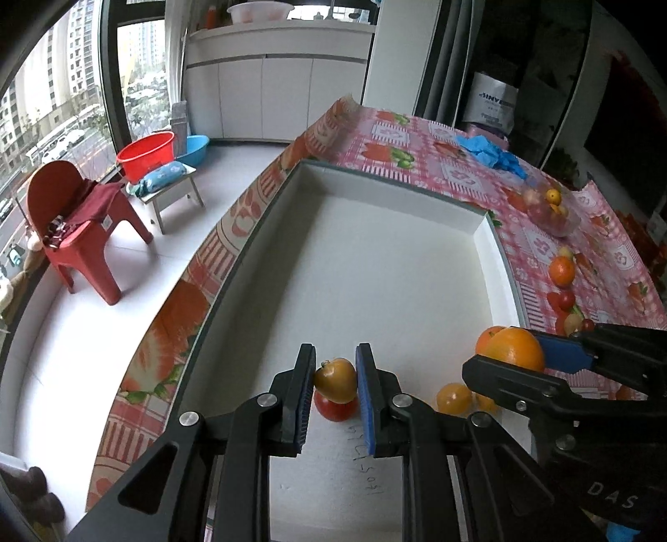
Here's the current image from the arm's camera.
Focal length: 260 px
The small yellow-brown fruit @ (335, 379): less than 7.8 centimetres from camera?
No
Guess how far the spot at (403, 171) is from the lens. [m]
About 0.332 metres
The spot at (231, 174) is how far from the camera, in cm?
About 124.9 centimetres
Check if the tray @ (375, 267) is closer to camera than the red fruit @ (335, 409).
No
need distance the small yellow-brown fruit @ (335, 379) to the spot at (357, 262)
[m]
About 0.119 metres
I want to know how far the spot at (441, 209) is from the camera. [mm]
About 248 millimetres
